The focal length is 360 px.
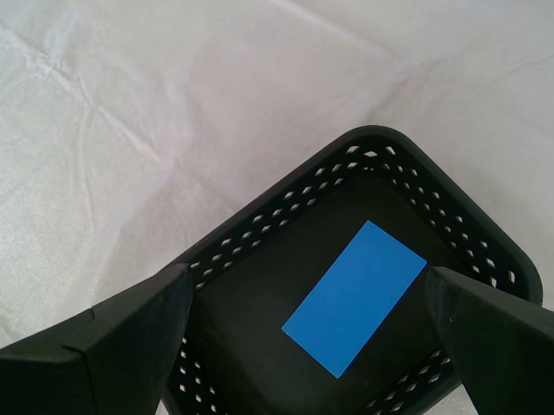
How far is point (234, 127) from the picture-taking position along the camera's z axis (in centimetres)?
30.1

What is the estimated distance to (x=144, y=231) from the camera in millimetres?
292

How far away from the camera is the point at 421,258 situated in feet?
0.757

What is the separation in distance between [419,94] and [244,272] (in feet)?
0.618

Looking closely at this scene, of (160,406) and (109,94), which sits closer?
(160,406)

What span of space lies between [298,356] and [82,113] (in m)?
0.293

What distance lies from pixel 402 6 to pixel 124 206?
28.5 cm

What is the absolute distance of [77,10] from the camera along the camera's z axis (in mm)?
381

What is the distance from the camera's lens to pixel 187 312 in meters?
0.102

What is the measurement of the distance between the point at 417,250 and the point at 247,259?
12.1cm

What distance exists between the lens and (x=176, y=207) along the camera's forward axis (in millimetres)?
291

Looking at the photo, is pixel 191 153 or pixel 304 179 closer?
pixel 304 179

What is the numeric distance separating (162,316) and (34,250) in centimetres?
29.0

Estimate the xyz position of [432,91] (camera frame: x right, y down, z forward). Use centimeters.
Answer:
(11.7, -8.8, 26.9)

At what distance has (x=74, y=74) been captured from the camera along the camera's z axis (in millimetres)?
356

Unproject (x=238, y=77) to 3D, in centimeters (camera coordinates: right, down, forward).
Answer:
(-3.3, -11.3, 31.4)

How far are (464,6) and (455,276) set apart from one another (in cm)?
27.9

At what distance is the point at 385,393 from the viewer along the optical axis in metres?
0.223

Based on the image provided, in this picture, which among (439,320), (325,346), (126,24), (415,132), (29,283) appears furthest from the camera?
(126,24)

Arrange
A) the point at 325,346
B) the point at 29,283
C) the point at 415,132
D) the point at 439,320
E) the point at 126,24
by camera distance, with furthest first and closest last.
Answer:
the point at 126,24, the point at 29,283, the point at 415,132, the point at 325,346, the point at 439,320

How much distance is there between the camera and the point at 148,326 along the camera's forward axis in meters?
0.077

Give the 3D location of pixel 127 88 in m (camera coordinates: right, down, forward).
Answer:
(-0.140, -0.111, 0.337)

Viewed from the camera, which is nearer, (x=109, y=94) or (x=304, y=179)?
(x=304, y=179)
